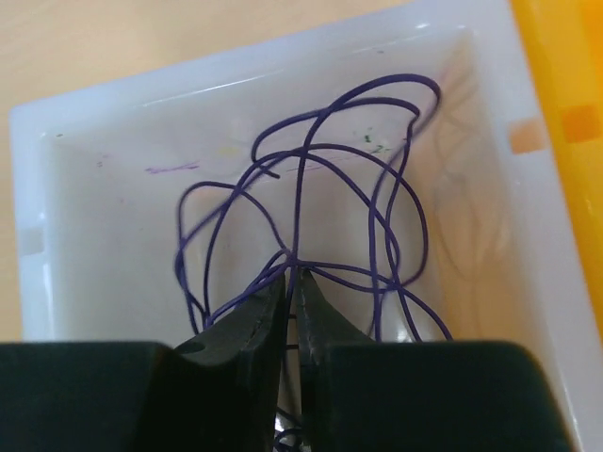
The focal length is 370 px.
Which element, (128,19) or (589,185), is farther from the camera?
(128,19)

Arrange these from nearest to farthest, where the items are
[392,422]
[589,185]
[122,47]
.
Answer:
[392,422]
[589,185]
[122,47]

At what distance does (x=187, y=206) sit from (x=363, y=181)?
0.253 feet

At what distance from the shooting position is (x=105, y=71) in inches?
7.27

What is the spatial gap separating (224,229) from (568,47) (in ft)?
0.517

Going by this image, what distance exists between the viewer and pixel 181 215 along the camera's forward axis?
164 mm

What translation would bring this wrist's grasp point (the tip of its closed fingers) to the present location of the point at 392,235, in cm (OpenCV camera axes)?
(4.1, -1.6, 0.0)

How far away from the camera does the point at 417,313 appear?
5.68 inches

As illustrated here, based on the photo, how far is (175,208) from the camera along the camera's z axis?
16.3cm

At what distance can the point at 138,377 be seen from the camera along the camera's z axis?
0.033 meters

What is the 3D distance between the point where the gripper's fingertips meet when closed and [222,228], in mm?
38

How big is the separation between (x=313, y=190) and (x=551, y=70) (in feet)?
0.347

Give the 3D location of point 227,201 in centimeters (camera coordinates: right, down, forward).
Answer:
(-3.3, -1.2, 16.3)

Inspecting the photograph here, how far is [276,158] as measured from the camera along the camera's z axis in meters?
0.160

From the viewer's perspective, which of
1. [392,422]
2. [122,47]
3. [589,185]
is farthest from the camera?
[122,47]

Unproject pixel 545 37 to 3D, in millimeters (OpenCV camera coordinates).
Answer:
(97, -77, 147)

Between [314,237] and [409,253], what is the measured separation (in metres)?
0.039

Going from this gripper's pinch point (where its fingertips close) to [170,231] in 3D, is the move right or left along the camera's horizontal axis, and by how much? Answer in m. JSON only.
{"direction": "left", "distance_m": 0.053}

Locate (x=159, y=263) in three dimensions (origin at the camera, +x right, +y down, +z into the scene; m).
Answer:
(-0.062, 0.015, 0.161)

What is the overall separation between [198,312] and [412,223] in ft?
0.319

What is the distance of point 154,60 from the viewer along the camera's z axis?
18.1cm

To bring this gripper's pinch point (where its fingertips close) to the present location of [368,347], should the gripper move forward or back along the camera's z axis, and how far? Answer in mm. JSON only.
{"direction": "back", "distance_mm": 115}

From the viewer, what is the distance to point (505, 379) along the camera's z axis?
0.032 meters

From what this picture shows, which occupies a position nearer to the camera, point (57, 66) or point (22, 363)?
point (22, 363)

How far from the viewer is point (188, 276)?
0.163 meters

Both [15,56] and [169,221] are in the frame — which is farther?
[15,56]

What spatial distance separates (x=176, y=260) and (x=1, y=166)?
11.3 cm
